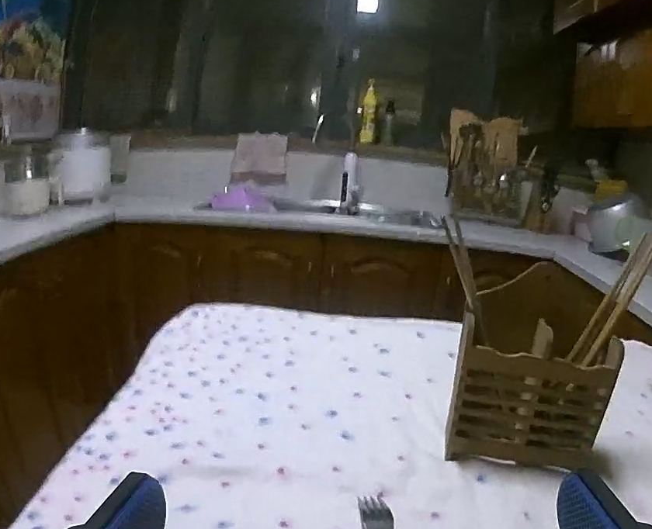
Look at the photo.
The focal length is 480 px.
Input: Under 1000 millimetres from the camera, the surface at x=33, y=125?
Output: no
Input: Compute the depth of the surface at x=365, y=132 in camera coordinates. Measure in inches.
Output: Looks like 74.5 inches.
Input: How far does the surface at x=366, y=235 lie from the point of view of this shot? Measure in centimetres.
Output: 143.1 centimetres.
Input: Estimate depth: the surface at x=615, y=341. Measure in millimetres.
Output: I'd say 370 millimetres.
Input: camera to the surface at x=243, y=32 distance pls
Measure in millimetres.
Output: That's 2014 millimetres.
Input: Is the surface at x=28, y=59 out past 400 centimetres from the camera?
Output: no
